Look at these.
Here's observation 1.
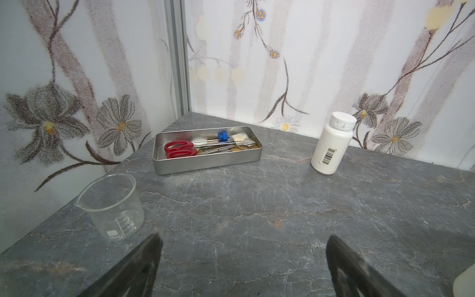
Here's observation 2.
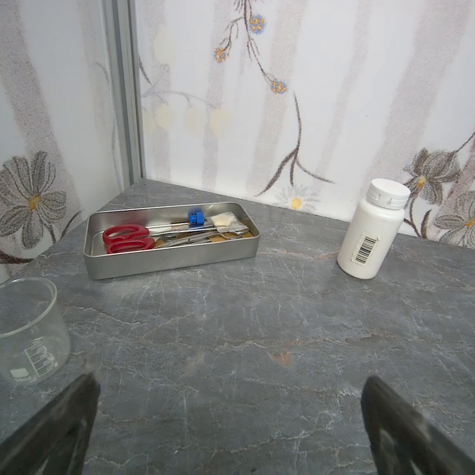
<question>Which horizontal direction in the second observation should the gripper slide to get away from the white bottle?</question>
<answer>Left</answer>
